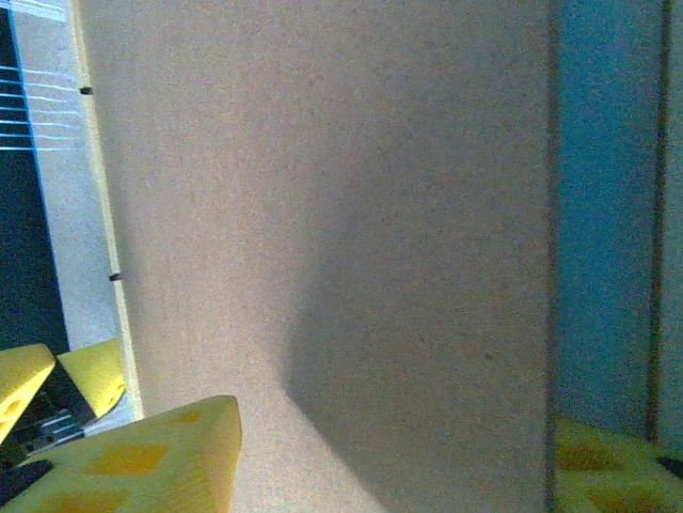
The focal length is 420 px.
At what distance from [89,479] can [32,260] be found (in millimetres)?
723

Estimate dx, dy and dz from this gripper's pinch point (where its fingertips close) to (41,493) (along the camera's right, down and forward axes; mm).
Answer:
(-43, -3, -36)

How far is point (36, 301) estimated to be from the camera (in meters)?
0.643

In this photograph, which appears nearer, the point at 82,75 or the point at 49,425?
the point at 82,75

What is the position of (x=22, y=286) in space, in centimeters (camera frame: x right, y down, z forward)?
(-48.7, 4.0, 62.9)

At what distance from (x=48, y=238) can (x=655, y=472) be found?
774 mm

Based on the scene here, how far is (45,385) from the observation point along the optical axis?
322mm

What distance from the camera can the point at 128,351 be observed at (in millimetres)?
304

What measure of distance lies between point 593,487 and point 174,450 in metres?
0.063

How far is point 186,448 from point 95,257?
41.6cm

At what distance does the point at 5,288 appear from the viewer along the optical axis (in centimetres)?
61.5

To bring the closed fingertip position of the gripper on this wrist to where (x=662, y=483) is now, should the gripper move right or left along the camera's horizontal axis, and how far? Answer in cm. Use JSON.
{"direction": "right", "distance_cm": 4.2}

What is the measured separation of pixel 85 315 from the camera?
19.47 inches

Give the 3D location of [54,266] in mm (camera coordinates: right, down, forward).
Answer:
(-455, 9, 654)

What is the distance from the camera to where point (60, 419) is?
1.036ft

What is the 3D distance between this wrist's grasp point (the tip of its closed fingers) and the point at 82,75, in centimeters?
30.3

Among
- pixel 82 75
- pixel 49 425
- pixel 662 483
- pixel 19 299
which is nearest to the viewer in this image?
pixel 662 483

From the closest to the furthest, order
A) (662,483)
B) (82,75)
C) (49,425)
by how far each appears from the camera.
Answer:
(662,483) → (82,75) → (49,425)

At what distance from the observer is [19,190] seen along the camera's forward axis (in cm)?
61.3

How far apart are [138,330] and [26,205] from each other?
49.3 centimetres

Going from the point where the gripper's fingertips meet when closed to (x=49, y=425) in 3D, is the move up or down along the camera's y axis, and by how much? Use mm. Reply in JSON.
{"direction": "down", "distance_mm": 89}

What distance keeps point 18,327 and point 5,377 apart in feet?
1.743

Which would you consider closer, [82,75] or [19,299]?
[82,75]

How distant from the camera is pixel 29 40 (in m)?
0.479

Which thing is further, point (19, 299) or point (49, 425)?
point (19, 299)

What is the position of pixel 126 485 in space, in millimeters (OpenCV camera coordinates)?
(-31, 32, 59)

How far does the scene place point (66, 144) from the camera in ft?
1.417
